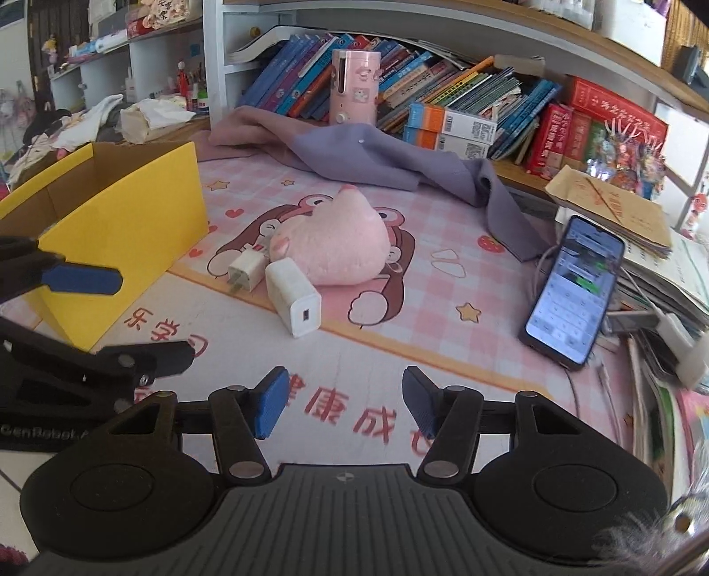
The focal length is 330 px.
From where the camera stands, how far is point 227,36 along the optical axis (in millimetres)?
515

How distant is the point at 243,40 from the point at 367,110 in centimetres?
39.3

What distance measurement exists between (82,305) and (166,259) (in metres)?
0.113

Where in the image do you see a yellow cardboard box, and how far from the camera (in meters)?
[133,213], 0.258 meters

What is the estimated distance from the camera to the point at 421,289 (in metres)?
0.325

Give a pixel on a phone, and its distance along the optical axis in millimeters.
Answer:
(574, 293), 268 millimeters

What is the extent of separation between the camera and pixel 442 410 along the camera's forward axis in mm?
90

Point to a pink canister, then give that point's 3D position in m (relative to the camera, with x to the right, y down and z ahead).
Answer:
[355,87], at (0.021, -0.344, 0.470)

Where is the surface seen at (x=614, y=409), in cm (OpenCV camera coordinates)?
(25.6, 10.7, 21.8)

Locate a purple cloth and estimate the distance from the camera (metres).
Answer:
(377, 155), 0.471 metres

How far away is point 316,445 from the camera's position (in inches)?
8.18

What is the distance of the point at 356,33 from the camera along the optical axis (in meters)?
0.484

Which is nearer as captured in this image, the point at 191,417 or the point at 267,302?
the point at 191,417

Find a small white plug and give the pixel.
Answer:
[244,268]

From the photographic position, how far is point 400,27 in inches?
21.58

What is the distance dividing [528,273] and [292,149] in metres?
0.386

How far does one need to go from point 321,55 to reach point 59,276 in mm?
611

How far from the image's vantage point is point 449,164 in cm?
44.9

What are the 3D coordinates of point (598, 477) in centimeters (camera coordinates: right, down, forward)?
(5.1, 3.6, 4.3)

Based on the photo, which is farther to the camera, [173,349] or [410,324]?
[410,324]

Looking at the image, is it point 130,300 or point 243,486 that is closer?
point 243,486

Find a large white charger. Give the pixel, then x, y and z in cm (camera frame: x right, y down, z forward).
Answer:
(295, 304), at (-3.6, 0.7, 24.7)

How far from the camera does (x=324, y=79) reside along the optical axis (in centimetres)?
54.9
